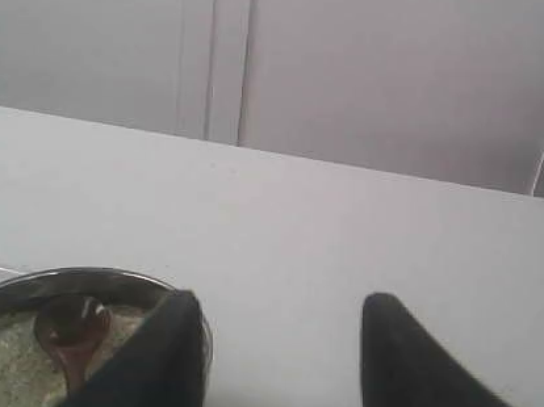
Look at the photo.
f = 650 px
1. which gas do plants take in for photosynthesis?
carbon dioxide
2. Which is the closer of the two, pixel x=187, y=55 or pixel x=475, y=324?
pixel x=475, y=324
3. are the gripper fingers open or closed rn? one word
open
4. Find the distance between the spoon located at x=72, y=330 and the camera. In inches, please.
14.1 in
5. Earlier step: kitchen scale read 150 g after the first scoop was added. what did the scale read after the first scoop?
150 g
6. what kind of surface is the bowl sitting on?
It's on a plain, smooth white surface like a tabletop.
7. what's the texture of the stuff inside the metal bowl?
grainy and speckled
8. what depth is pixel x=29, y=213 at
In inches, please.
22.7 in
